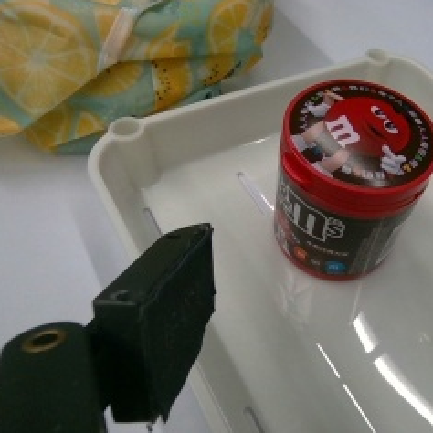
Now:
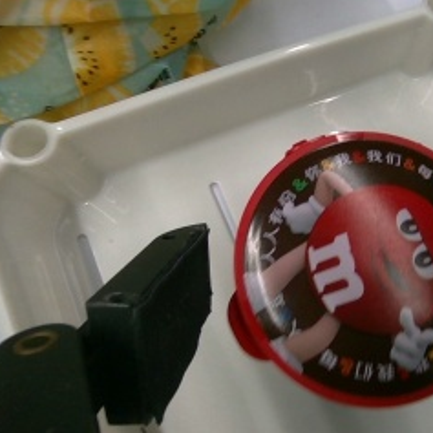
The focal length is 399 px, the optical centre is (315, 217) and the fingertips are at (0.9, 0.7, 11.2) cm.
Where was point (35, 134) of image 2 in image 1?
[130, 124]
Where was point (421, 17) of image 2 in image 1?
[365, 62]
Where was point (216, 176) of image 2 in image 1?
[242, 168]
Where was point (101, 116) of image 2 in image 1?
[171, 114]
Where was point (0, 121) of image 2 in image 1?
[100, 127]
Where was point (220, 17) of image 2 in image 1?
[242, 63]
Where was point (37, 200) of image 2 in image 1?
[121, 175]
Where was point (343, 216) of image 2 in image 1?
[341, 108]
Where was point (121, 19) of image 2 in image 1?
[189, 56]
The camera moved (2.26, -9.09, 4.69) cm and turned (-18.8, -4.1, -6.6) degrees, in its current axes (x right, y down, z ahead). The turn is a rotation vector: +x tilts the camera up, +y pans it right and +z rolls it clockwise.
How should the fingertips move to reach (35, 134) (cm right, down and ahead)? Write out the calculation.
Match in image 1: (130, 124)
Lens distortion: small
Without the rotation = (130, 124) rotated by (18.8, 4.1, 6.6) degrees = (160, -49)
Parallax in y = -49 − 134 = -183 px
Pixels from centre = -49 − 217 = -266 px
Depth = (focal length × move down − pixels from centre × move ahead) ÷ parallax = (399 × (-9.09) − (-266) × 4.69) ÷ (-183) = (-3626.91 − (-1247.54)) ÷ (-183) = -2379.37 ÷ (-183) = 13.0 cm
Right of the camera = (x − centre x) × depth ÷ focal length = (35 − 315) × 13.0 ÷ 399 = -9.1 cm
Down from the camera = (y − centre y) × depth ÷ focal length = (134 − 217) × 13.0 ÷ 399 = -2.7 cm
From the fingertips = (right, down, depth) − fingertips = (-9.1, -2.7, 13.0) − (0.9, 0.7, 11.2) = (-10.0, -3.4, 1.8) cm
Would the fingertips close on that exact spot? no
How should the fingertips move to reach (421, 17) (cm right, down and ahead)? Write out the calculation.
Match in image 1: (365, 62)
Lens distortion: small
Without the rotation = (365, 62) rotated by (18.8, 4.1, 6.6) degrees = (439, -111)
Parallax in y = -111 − 17 = -128 px
Pixels from centre = -111 − 217 = -328 px
Depth = (focal length × move down − pixels from centre × move ahead) ÷ parallax = (399 × (-9.09) − (-328) × 4.69) ÷ (-128) = (-3626.91 − (-1538.32)) ÷ (-128) = -2088.59 ÷ (-128) = 16.3 cm
Right of the camera = (x − centre x) × depth ÷ focal length = (421 − 315) × 16.3 ÷ 399 = 4.3 cm
Down from the camera = (y − centre y) × depth ÷ focal length = (17 − 217) × 16.3 ÷ 399 = -8.2 cm
From the fingertips = (right, down, depth) − fingertips = (4.3, -8.2, 16.3) − (0.9, 0.7, 11.2) = (3.4, -8.9, 5.1) cm
Would the fingertips close on that exact spot? no
